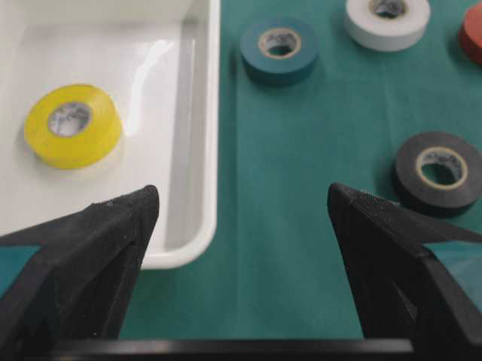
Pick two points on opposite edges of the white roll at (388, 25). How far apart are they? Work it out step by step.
Actual size ≈ 7.1 cm
Opposite edges: (346, 25), (426, 25)
Size in pixels = 426 − 346 = 80 px
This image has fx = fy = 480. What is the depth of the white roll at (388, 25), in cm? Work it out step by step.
Depth = focal length × actual size ÷ size in pixels = 480 × 7.1 ÷ 80 = 42.6 cm
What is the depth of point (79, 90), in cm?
40.3
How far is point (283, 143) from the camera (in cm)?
39.7
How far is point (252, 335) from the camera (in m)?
0.320
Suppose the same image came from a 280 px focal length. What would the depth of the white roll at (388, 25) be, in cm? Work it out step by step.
Depth = focal length × actual size ÷ size in pixels = 280 × 7.1 ÷ 80 = 24.9 cm
